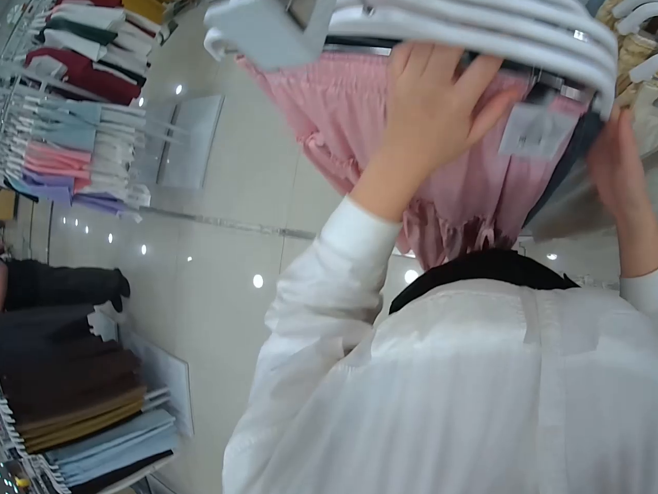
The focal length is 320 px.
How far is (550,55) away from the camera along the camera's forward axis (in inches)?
5.38

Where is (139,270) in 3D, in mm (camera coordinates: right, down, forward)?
(-1656, 202, 2391)

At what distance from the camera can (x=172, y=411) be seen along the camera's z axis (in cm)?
184.9

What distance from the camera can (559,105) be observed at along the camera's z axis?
17.9 centimetres

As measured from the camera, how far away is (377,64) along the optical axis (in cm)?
23.3

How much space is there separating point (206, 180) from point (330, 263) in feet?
6.23

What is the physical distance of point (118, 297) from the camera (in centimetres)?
245.3

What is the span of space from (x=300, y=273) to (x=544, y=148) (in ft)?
0.92

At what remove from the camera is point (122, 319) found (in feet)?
7.77

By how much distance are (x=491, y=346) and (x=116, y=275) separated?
312.9cm

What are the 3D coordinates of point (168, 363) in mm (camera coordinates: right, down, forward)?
(-1187, 816, 1978)

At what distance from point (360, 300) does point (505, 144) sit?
21.8cm

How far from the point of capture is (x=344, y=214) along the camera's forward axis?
30.2 centimetres

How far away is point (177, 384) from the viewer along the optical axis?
189.7cm

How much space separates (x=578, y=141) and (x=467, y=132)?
0.14 meters

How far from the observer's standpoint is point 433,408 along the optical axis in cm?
16.7

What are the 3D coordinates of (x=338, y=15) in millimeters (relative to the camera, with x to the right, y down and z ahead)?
(0, -149, 166)
